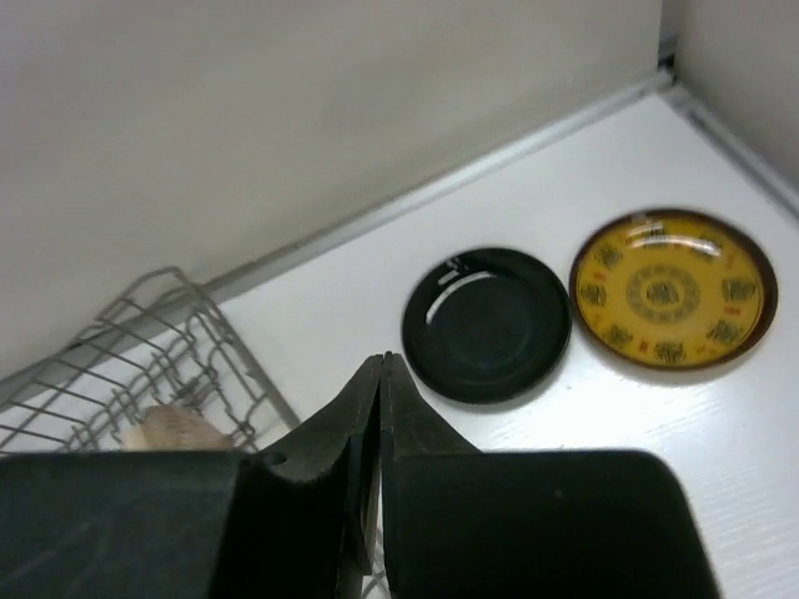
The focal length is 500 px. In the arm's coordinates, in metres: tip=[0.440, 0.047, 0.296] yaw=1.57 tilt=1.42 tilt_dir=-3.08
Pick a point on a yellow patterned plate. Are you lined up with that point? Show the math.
Yellow patterned plate: at (672, 296)
Going straight down, the gripper lands at: (527, 498)
Error right in the image ≈ 0.133 m
Error up in the image ≈ 0.140 m
Image right, in the arm's axes = (cos(yaw), sin(yaw)) = (cos(1.57), sin(1.57)) = (0.001, 1.000)
Image up, in the arm's axes = (-sin(yaw), cos(yaw)) = (-1.000, 0.001)
Move = error right × image right + error up × image up = 0.133 × (0.001, 1.000) + 0.140 × (-1.000, 0.001) = (-0.140, 0.133) m
Target = tip + move = (0.440, 0.047) + (-0.140, 0.133) = (0.300, 0.180) m
Length of the move = √((-0.140)² + 0.133²) = 0.193 m
Lined up (within 0.02 m)? 0.193 ≥ 0.02, so no
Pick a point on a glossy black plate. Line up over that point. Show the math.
Glossy black plate: at (487, 325)
Going straight down, the gripper lands at: (527, 498)
Error right in the image ≈ -0.013 m
Error up in the image ≈ 0.139 m
Image right, in the arm's axes = (cos(yaw), sin(yaw)) = (cos(1.57), sin(1.57)) = (0.001, 1.000)
Image up, in the arm's axes = (-sin(yaw), cos(yaw)) = (-1.000, 0.001)
Move = error right × image right + error up × image up = -0.013 × (0.001, 1.000) + 0.139 × (-1.000, 0.001) = (-0.139, -0.013) m
Target = tip + move = (0.440, 0.047) + (-0.139, -0.013) = (0.301, 0.034) m
Length of the move = √((-0.139)² + (-0.013)²) = 0.140 m
Lined up to begin with (within 0.02 m)? 0.140 ≥ 0.02, so no
